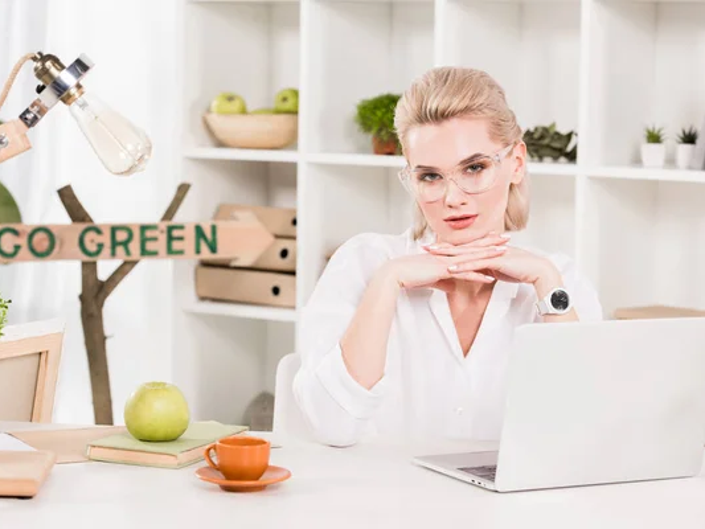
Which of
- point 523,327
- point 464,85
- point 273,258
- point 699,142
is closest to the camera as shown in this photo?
point 523,327

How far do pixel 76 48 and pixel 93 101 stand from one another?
2.72 m

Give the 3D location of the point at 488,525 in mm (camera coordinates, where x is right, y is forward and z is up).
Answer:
(168, 1559, -322)

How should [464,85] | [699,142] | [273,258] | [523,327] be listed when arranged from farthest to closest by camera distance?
[273,258] → [699,142] → [464,85] → [523,327]

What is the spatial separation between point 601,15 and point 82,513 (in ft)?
7.15

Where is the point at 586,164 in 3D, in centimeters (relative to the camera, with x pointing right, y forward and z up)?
(61, 331, 26)

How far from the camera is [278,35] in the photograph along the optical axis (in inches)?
164

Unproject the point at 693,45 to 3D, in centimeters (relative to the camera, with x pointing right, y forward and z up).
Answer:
(94, 348, 60)

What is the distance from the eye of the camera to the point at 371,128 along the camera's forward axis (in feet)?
12.2

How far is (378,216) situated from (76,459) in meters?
2.22

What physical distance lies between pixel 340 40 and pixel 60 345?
161cm

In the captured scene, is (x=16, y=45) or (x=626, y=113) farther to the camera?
(x=16, y=45)

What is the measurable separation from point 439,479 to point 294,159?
2069mm

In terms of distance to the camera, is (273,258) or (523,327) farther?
(273,258)

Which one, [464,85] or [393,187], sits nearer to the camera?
[464,85]

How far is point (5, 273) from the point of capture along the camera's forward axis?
4497 millimetres

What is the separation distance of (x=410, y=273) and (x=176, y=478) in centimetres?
62

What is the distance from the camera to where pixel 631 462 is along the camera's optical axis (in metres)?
1.79

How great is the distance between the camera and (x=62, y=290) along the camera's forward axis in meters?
4.50

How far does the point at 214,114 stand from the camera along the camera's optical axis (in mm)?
3875

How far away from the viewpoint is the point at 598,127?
3.33 meters

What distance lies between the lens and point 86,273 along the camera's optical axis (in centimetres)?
371

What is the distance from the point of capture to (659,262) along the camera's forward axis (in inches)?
141
